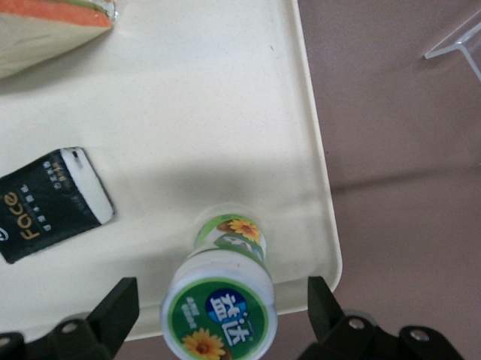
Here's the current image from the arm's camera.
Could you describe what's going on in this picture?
A pale tray sits on a brownish surface, holding a dark packet on the left and part of a wrapped item with orange and cream colours at the top left. Between two black gripper fingers at the bottom is a white container with green labels and yellow flowers. A piece of something clear is visible at the top right.
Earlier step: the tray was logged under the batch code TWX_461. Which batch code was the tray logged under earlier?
TWX_461
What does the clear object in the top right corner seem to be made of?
Clear plastic
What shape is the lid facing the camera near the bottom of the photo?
Round
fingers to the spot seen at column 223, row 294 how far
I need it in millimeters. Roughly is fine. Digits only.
30
